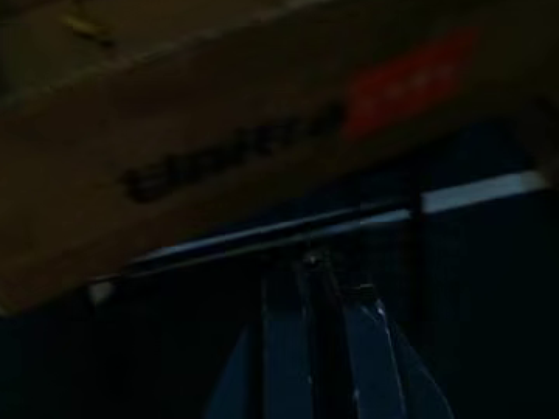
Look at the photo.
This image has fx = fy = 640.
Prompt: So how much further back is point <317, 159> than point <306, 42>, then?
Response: approx. 9.8 centimetres

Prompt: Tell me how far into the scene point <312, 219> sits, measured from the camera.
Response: approx. 89.0 centimetres

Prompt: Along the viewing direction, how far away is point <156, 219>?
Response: approx. 38.4 centimetres

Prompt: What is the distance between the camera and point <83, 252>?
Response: approx. 37.1 centimetres

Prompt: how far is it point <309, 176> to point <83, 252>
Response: approx. 15.7 centimetres

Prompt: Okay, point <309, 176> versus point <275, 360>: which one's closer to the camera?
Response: point <275, 360>

